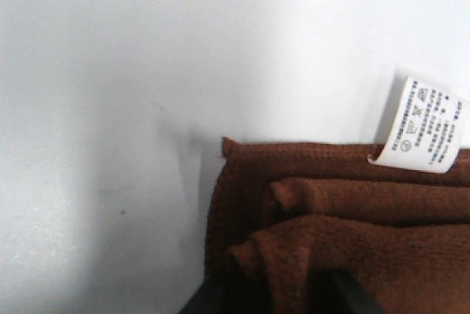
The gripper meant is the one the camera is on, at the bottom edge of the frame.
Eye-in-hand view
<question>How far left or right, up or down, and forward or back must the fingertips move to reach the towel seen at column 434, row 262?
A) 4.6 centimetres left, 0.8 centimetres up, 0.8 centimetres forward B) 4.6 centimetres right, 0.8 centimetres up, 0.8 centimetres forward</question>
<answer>B)</answer>
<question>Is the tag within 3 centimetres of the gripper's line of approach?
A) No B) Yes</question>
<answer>A)</answer>
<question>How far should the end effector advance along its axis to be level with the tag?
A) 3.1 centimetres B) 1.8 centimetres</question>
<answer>A)</answer>
